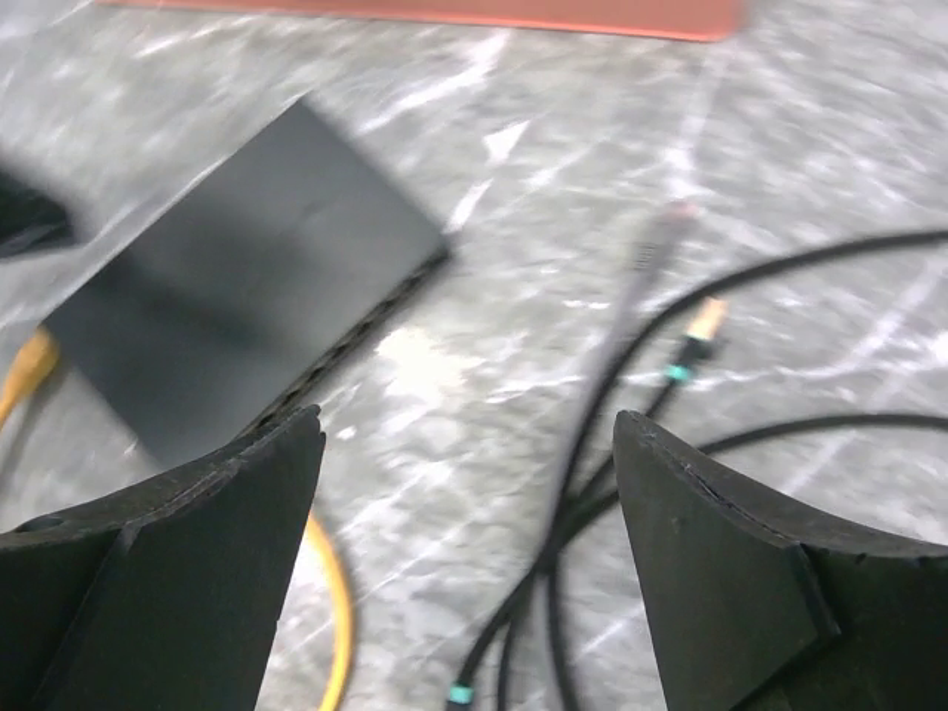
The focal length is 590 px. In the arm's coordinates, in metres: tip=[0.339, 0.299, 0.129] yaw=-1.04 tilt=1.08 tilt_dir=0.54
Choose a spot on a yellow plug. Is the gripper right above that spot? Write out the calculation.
Yellow plug: pixel (37, 359)
Going straight down, the gripper lands at: (483, 445)
Gap right in the image ≈ -0.201 m
Gap up in the image ≈ 0.037 m
Image right, in the arm's axes = (cos(yaw), sin(yaw)) = (cos(-1.04), sin(-1.04)) = (0.506, -0.862)
Image up, in the arm's axes = (-sin(yaw), cos(yaw)) = (0.862, 0.506)
Move = gap right * image right + gap up * image up = -0.201 * (0.506, -0.862) + 0.037 * (0.862, 0.506) = (-0.070, 0.192) m
Target = tip + move = (0.339, 0.299) + (-0.070, 0.192) = (0.269, 0.491) m
Distance to move = sqrt((-0.070)^2 + 0.192^2) = 0.204 m
Lined up (within 0.02 m)? 0.204 >= 0.02, so no
